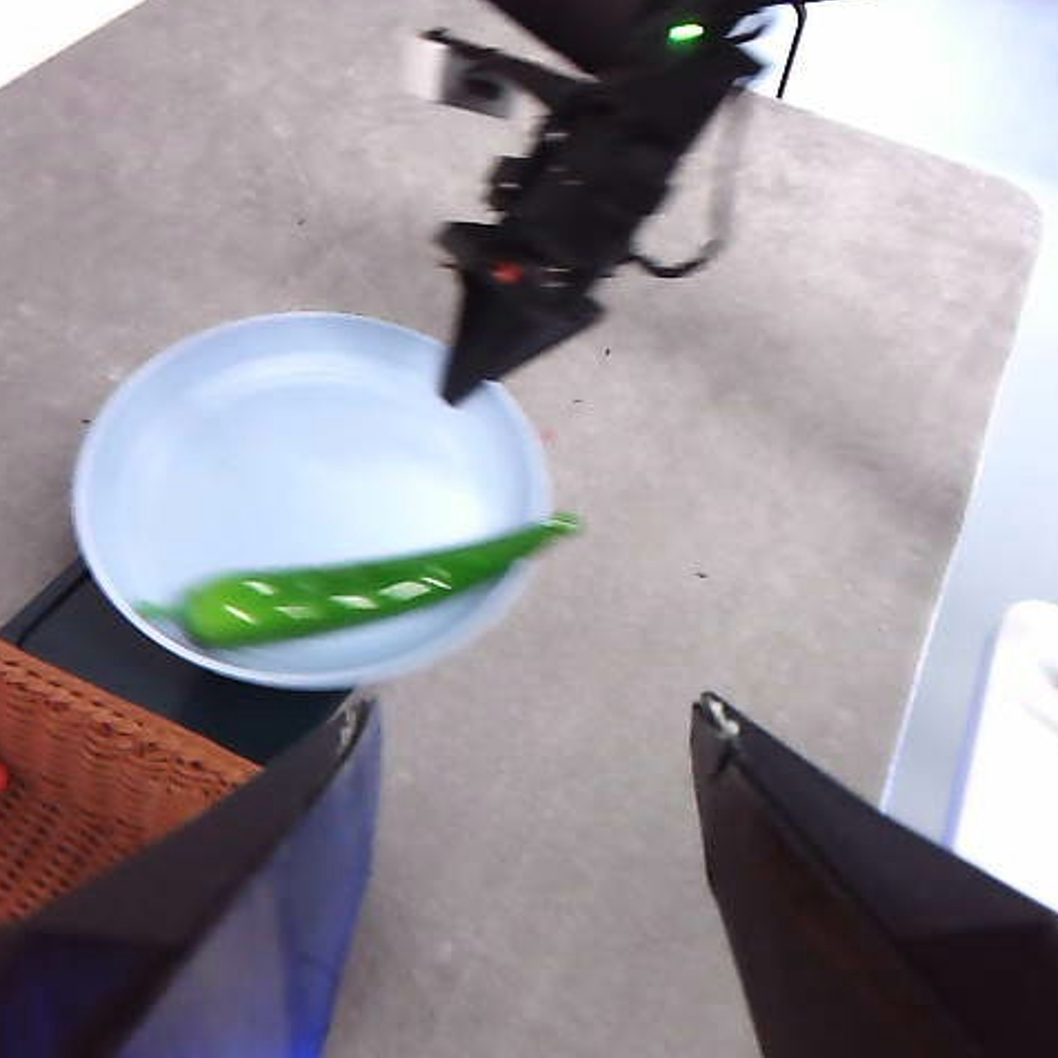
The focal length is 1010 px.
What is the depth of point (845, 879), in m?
0.09
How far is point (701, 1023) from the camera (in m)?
0.43
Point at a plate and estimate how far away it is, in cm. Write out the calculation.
Position in the image: (278, 441)
Opposite edges: (74, 501), (550, 501)
Apparent span = 550 − 74 = 476 px
Actual span ≈ 20.9 cm
Depth = focal length × actual span ÷ apparent span = 1010 × 20.9 ÷ 476 = 44.3 cm
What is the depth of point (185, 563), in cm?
44.7
